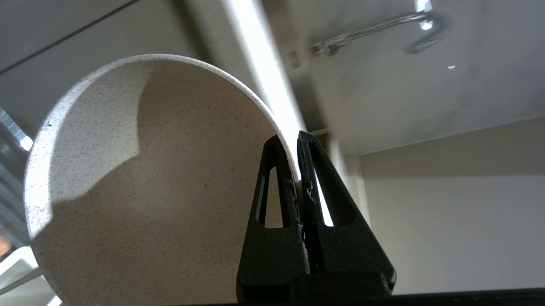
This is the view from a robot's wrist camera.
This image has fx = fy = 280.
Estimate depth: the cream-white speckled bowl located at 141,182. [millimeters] 183 millimeters
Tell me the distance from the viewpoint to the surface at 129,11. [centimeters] 33.0 centimeters
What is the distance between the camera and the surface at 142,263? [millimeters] 175 millimeters
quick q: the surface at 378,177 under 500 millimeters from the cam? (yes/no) no
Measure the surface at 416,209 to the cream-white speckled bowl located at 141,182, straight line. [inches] 28.5 inches
